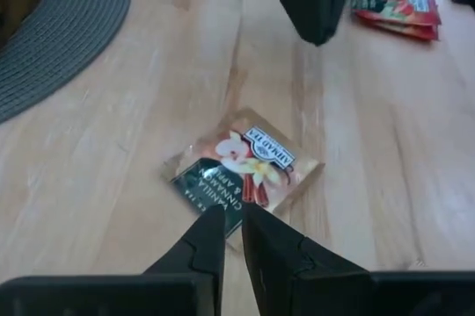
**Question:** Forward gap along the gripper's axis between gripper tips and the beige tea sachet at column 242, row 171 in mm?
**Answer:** 56 millimeters.

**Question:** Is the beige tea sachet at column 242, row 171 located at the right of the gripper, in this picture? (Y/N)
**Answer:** Y.

